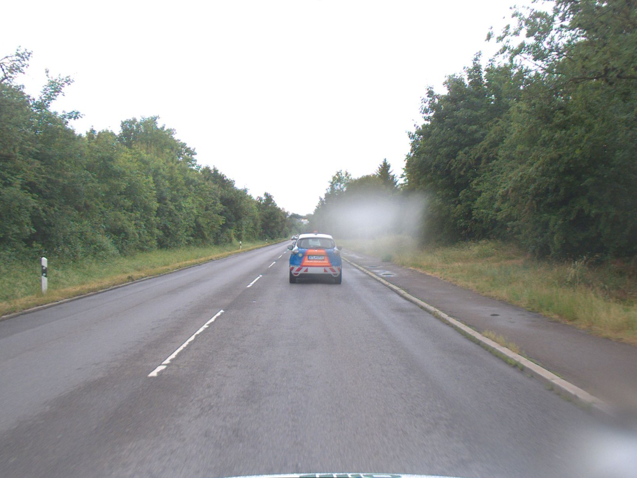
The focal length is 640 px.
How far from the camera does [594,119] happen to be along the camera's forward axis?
67.1ft

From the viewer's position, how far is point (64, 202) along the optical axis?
87.5 feet

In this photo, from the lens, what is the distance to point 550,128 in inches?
830

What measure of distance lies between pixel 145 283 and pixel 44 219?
6.31 m

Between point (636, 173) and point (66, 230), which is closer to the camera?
point (636, 173)

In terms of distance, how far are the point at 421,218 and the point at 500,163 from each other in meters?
7.79

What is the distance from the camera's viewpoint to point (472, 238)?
34241mm

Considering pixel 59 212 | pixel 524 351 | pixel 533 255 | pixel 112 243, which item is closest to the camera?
pixel 524 351

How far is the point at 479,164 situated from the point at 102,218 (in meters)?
19.8

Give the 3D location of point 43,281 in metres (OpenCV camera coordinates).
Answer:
(-8.43, 1.23, 19.69)

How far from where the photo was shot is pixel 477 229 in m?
32.1

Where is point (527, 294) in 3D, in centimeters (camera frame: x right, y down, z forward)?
(477, 121, 1465)

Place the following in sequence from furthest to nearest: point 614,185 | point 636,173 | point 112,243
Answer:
point 112,243 → point 636,173 → point 614,185

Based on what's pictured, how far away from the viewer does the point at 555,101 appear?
20.5 meters

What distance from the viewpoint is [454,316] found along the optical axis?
39.5 ft

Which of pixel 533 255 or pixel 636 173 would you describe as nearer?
pixel 636 173

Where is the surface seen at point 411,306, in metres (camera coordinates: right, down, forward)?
(2.04, 1.41, 14.15)

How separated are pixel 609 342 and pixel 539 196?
13718mm

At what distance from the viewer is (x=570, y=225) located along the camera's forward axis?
64.9ft

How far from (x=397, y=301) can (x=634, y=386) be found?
8885mm

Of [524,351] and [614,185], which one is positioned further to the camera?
[614,185]

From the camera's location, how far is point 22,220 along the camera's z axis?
22772 millimetres

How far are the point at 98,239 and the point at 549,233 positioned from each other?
21544mm
